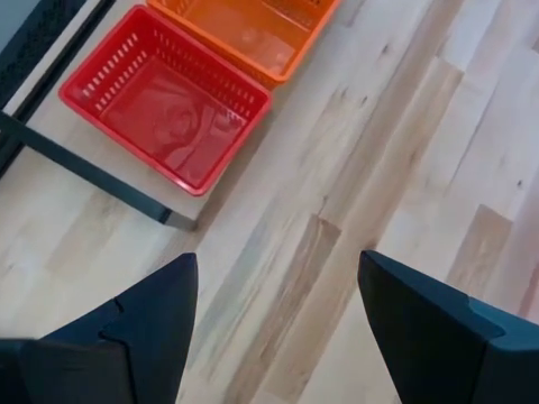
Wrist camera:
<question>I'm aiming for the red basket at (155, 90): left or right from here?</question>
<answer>left</answer>
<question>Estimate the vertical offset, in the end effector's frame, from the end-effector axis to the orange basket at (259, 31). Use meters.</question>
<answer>up by 0.099 meters</answer>
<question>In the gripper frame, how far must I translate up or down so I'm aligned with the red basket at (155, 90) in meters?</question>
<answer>up by 0.039 meters</answer>
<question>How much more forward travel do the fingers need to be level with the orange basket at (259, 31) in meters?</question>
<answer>approx. 0.343 meters</answer>
